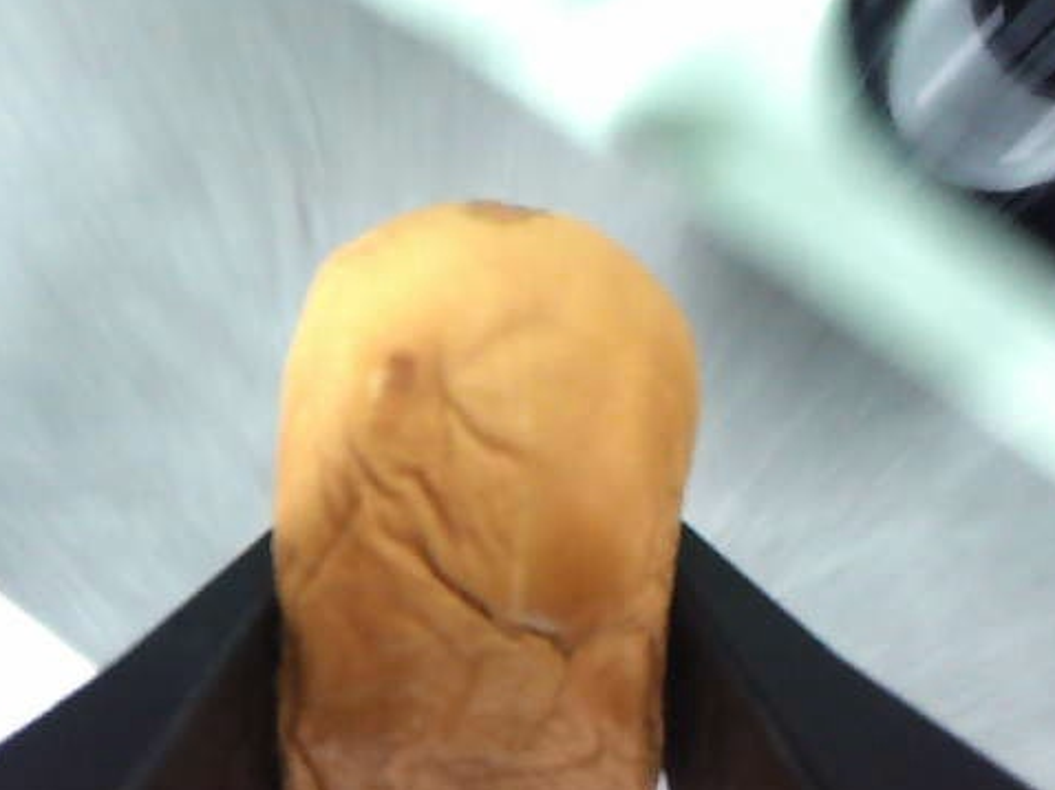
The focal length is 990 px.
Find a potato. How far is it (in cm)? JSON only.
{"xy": [482, 488], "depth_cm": 9.1}
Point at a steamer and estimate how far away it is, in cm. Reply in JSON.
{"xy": [1009, 43], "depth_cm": 13.0}
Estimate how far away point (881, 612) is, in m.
0.221
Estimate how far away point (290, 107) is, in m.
0.235
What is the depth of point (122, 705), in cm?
8.0
